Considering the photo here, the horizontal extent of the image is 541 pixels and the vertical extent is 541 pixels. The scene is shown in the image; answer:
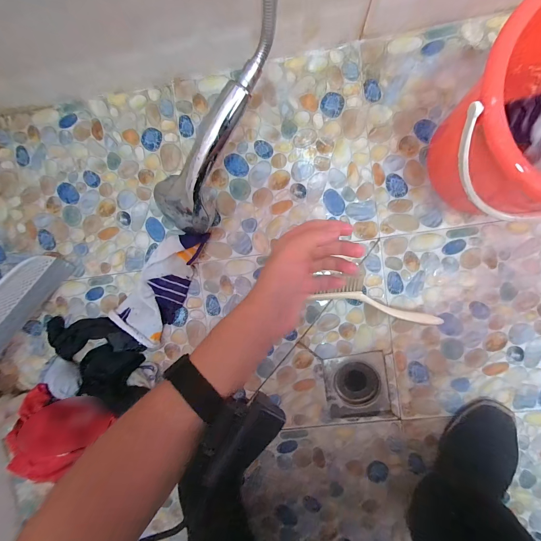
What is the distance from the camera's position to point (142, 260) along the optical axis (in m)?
0.48

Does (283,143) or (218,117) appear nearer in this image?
(218,117)

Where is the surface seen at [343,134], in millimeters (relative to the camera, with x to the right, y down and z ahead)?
(114, -211, 441)

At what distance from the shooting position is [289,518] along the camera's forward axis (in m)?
0.48

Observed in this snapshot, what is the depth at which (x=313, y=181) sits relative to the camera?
1.475 feet

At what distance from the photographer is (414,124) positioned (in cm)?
43.4

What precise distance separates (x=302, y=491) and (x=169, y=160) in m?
0.60

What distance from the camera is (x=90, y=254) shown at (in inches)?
19.44

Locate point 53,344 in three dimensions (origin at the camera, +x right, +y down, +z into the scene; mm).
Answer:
(-382, 131, 501)

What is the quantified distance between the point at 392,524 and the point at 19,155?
2.880 ft

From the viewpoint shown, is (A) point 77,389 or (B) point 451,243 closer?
(B) point 451,243

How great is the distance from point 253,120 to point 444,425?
22.60 inches

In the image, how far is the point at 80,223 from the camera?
0.49 meters

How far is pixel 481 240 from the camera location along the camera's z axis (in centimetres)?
43.5

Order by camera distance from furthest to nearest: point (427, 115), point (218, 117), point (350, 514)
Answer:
point (350, 514) > point (427, 115) > point (218, 117)

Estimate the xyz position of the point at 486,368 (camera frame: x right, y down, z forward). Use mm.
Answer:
(337, 153, 443)

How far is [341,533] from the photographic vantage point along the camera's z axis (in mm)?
481

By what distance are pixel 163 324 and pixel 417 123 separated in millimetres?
513

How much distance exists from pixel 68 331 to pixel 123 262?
16.2 cm

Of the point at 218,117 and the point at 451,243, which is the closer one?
the point at 218,117

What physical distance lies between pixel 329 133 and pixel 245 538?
26.64 inches

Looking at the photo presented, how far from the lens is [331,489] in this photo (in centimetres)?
47.9

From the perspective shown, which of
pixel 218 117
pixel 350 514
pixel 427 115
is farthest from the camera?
pixel 350 514
